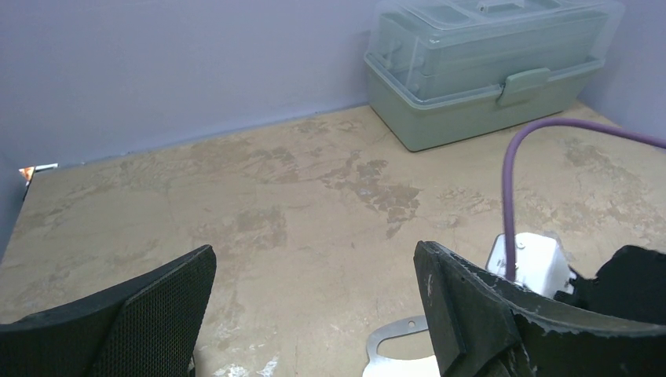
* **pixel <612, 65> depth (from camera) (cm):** 72.3
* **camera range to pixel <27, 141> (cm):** 58.4
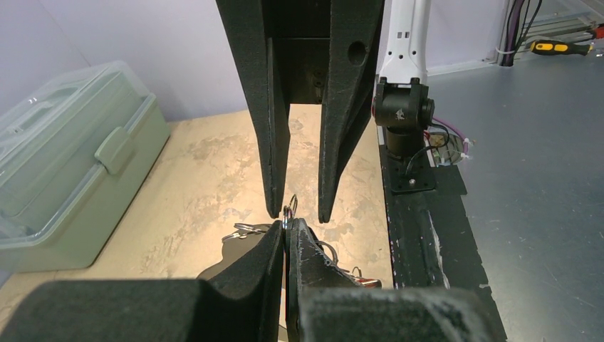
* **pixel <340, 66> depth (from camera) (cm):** 12.7
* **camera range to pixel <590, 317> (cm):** 32.5
